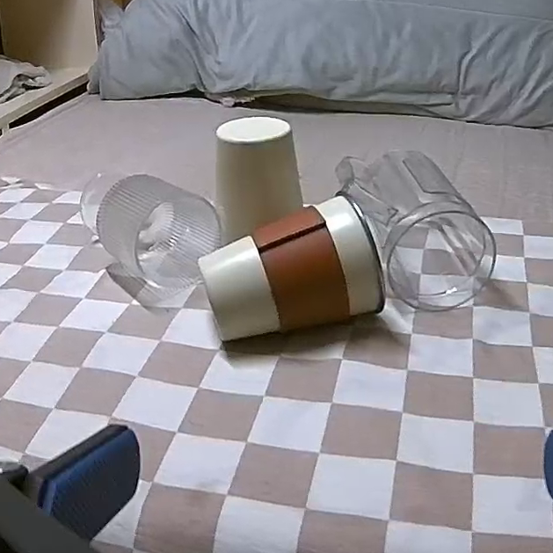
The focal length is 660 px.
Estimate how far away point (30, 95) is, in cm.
101.2
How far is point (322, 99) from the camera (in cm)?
105.6
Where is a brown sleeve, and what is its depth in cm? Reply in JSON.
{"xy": [295, 267], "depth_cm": 38.0}
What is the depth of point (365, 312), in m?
0.408
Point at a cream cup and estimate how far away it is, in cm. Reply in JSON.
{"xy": [256, 176], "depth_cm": 44.6}
